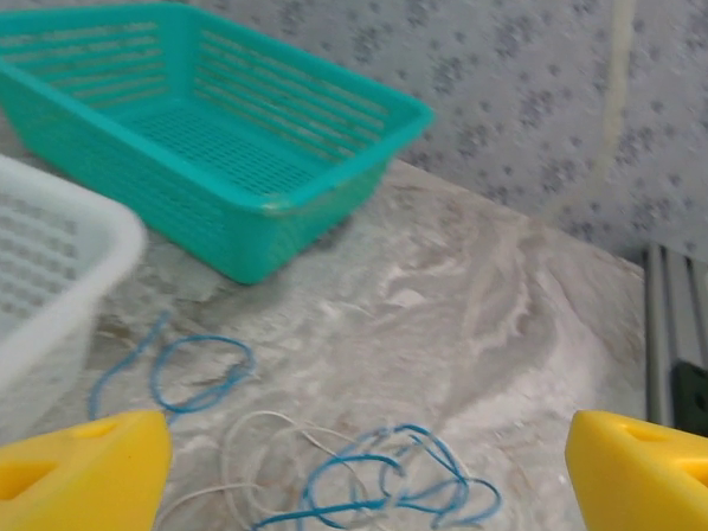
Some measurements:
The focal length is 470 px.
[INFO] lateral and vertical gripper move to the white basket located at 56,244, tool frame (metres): 0.168 to the left, then 0.027 down
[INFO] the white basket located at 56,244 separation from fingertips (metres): 0.232
